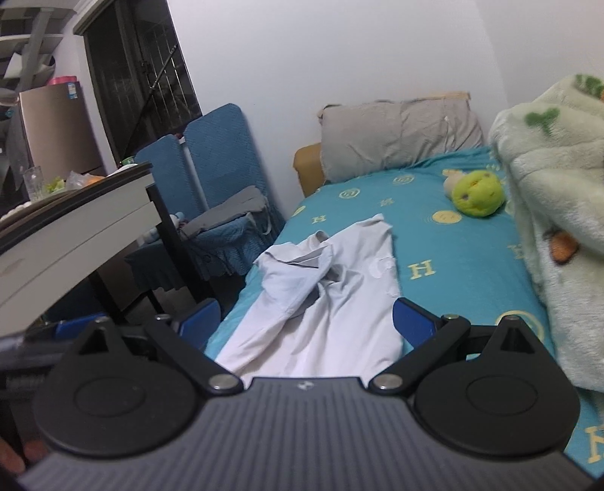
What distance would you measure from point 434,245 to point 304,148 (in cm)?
91.8

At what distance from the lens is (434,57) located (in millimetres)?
999

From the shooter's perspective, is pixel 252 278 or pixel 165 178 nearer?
pixel 252 278

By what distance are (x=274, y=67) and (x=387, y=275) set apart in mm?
1176

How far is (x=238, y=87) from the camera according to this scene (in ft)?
4.11

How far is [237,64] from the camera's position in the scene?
3.942 ft

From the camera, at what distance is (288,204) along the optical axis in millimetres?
1450

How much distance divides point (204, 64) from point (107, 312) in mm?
1430

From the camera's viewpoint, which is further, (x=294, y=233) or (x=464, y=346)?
(x=294, y=233)

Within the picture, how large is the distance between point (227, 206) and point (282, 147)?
391mm

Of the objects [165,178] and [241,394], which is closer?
[241,394]

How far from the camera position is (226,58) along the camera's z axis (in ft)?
3.92

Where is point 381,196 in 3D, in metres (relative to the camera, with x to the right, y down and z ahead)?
(0.230, -0.116, 0.848)

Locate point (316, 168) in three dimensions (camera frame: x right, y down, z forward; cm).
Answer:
(4.3, -28.5, 119.7)

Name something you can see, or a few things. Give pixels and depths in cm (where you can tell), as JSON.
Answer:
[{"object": "shirt", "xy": [324, 298], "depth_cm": 41.8}, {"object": "fluffy pale-green blanket", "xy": [559, 211]}]

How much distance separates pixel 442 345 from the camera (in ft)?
0.23

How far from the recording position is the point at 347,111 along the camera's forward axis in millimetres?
1099

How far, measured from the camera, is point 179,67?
4.313 feet
